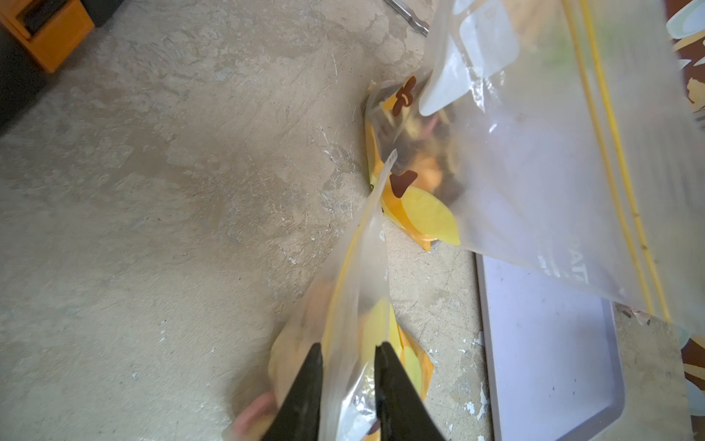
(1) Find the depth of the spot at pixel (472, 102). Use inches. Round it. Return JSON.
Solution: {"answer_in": 5}
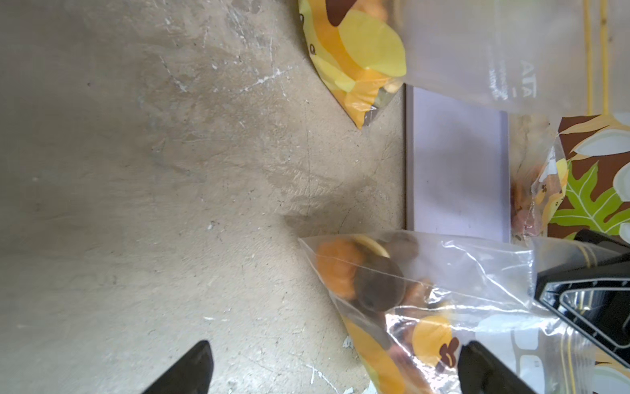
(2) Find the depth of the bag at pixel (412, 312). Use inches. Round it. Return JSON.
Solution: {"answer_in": 6}
